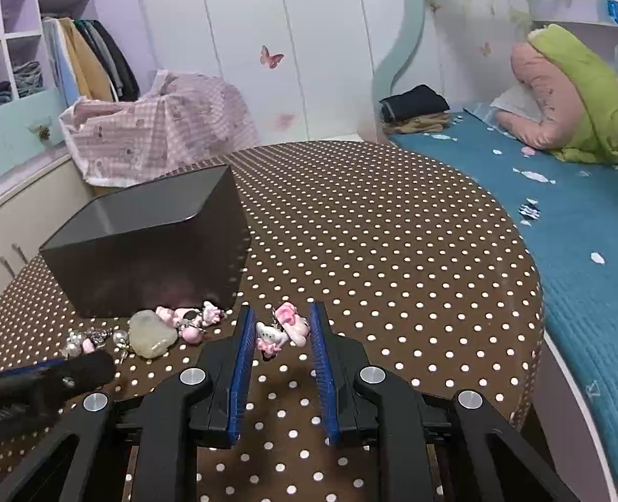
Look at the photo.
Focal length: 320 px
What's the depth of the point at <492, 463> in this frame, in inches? roughly 1.8 inches
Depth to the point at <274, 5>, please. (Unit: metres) roughly 1.279 metres
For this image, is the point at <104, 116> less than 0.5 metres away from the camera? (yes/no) no
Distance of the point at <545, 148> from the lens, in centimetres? roughly 101.9 centimetres
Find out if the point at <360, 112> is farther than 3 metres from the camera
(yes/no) no
